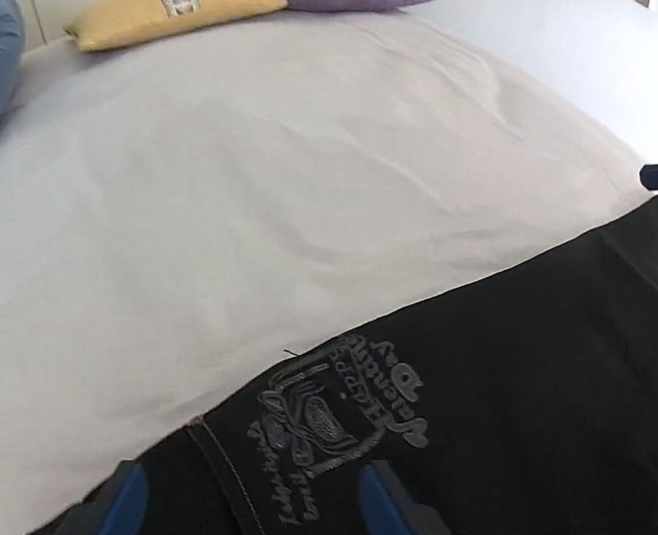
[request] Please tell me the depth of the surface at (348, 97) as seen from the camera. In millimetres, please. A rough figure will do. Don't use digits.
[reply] Five hundred twenty-seven millimetres.
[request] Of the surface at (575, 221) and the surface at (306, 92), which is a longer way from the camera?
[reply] The surface at (306, 92).
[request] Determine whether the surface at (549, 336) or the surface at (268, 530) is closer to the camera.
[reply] The surface at (268, 530).
